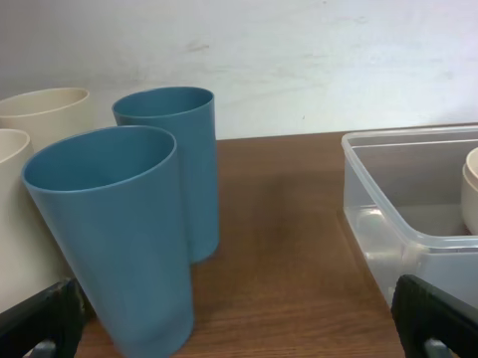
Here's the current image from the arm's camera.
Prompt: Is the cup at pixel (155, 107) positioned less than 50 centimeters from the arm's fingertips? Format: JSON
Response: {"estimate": true}

